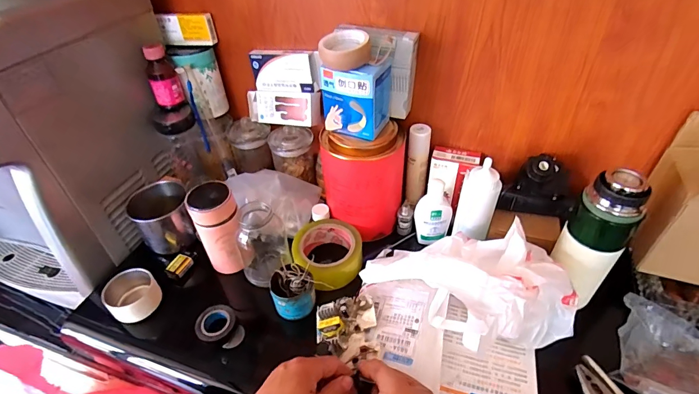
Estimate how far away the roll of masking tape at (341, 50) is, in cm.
47.5
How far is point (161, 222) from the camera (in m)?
0.588
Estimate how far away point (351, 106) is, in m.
0.487
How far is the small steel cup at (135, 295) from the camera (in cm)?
53.9
